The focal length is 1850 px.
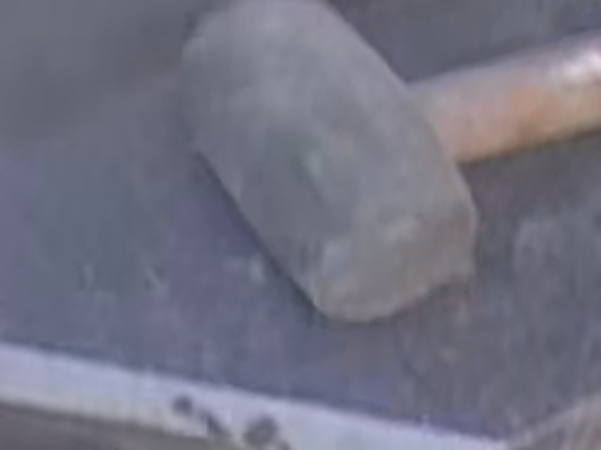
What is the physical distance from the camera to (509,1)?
0.705 metres

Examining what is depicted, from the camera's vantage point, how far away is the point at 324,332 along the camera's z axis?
1.883 feet

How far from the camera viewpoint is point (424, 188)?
0.542m

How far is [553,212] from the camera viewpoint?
625 millimetres

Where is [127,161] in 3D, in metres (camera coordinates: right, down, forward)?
(-0.057, -0.021, 0.618)

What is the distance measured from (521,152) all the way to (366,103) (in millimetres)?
102

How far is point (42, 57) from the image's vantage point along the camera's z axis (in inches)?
50.00

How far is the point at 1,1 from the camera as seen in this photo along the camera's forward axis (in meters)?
1.256

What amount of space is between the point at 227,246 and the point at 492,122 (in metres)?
0.096

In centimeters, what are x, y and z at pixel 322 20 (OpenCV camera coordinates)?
(0.7, -6.3, 57.6)

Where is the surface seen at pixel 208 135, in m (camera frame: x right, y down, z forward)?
(-0.029, -0.028, 0.579)

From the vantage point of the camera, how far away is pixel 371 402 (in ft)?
1.832

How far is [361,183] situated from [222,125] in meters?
0.058

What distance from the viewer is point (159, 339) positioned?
22.27 inches

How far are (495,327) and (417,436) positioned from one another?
0.056 meters

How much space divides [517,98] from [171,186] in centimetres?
11.6

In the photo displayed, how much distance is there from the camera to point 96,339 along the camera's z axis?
562 millimetres
